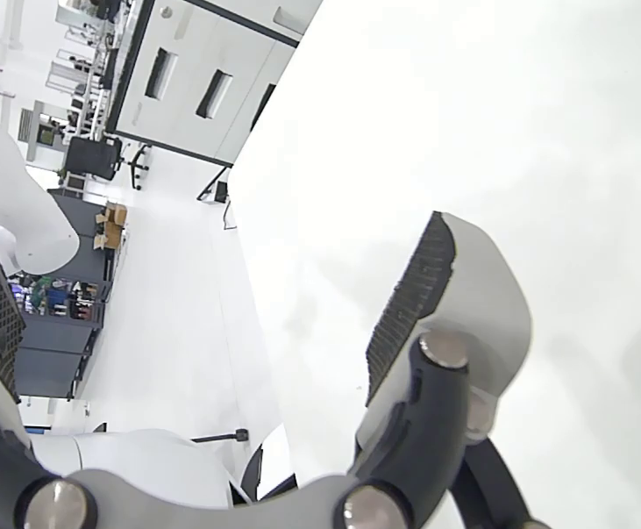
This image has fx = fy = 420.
Is the gap between the camera and the spot at (404, 412) smaller than 20cm?
A. Yes B. No
-> A.
distance from camera to the spot at (473, 303)?
A. 5.1cm B. 15.3cm C. 8.8cm D. 26.6cm
-> C.
For this image, determine the depth of the spot at (455, 321).
A. 8.8cm B. 5.6cm
-> A.
What is the range offset of the spot at (43, 123) behind the spot at (576, 264)?
A. 484.2cm B. 1050.1cm
-> A.
Taking 540cm as the threshold, is the spot at (146, 359) beyond it from the camera?
A. No B. Yes
-> A.
